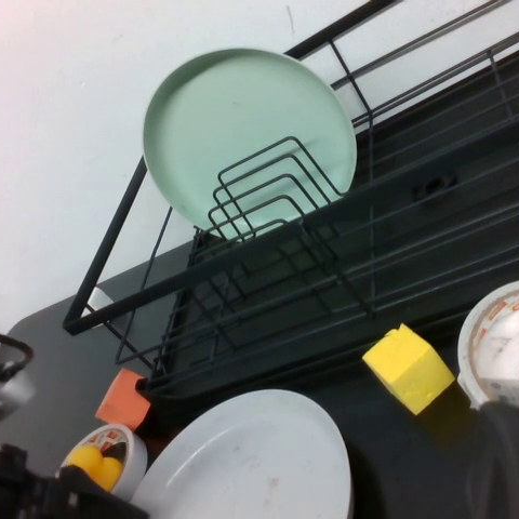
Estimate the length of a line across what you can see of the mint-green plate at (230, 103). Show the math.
Actual span ≈ 17.7 cm
Edge pixels: (155, 181), (334, 95)
Span in the image = √((334 − 155)² + (181 − 95)²) = 199 px
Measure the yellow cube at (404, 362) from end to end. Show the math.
Actual span ≈ 4.9 cm
Edge pixels: (384, 339), (436, 397)
Span in the image = √((436 − 384)² + (397 − 339)²) = 78 px
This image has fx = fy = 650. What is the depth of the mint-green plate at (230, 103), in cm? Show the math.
Distance = focal length × actual span / span in the image = 650 × 17.7 / 199 = 57.8 cm
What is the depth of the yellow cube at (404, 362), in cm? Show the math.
Distance = focal length × actual span / span in the image = 650 × 4.9 / 78 = 40.8 cm
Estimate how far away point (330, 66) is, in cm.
67.2
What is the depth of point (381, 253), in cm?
54.8
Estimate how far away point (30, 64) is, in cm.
66.2
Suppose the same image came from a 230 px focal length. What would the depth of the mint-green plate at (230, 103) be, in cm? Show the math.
Distance = focal length × actual span / span in the image = 230 × 17.7 / 199 = 20.5 cm
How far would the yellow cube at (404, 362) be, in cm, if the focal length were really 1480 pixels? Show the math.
Distance = focal length × actual span / span in the image = 1480 × 4.9 / 78 = 93.0 cm
